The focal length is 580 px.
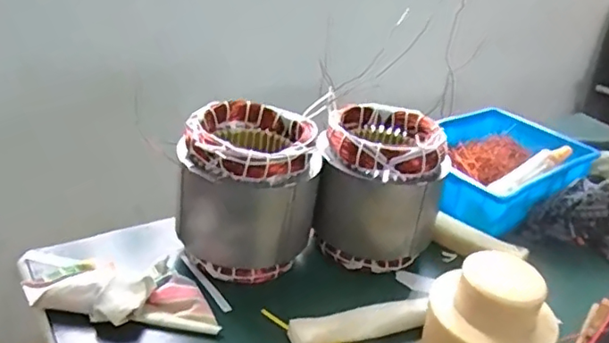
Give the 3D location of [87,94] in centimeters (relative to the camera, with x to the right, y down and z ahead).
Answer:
(-52.5, -18.6, 139.7)

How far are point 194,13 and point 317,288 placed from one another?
915 mm

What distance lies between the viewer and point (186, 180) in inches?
23.64

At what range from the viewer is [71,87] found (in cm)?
140.4

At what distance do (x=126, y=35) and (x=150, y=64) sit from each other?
0.411 feet

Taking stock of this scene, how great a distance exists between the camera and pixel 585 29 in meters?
1.687

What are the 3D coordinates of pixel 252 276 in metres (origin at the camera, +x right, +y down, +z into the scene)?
(-0.057, 0.114, 0.630)

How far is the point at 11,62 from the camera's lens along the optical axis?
1244mm

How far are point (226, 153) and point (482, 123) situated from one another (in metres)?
0.567

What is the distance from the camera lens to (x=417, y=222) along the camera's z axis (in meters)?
0.661

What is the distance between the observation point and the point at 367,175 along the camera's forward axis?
2.087 feet

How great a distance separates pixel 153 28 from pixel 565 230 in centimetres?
103.1

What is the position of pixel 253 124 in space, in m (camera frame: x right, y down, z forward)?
(-0.060, -0.055, 0.679)

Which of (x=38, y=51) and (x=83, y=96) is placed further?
(x=83, y=96)

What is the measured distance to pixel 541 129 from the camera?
3.160ft

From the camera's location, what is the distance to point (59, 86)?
4.553ft

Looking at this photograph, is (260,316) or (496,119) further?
(496,119)

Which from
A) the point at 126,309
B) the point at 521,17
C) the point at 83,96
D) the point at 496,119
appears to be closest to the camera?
the point at 126,309

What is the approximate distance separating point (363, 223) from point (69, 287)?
1.040ft

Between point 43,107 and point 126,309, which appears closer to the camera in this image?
point 126,309

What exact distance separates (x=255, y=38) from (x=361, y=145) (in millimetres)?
976

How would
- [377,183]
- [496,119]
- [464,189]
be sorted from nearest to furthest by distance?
[377,183] → [464,189] → [496,119]

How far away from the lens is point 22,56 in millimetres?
1236
